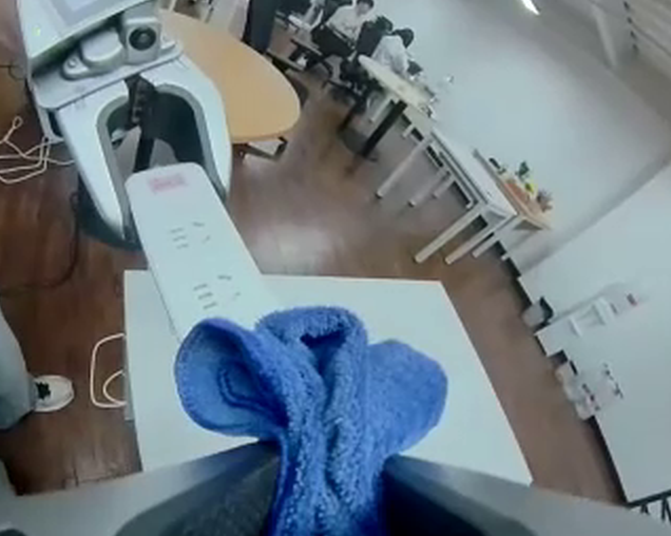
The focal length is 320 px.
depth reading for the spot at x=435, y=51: 4.36 m
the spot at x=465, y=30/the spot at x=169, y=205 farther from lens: the spot at x=465, y=30
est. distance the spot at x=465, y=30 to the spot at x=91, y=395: 5.80 m
